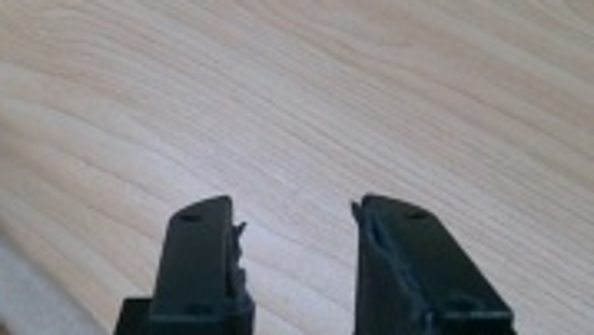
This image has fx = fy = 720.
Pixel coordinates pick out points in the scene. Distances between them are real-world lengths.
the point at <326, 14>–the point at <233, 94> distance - 0.057 m
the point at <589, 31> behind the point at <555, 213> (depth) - 0.053 m
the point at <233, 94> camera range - 0.277 m
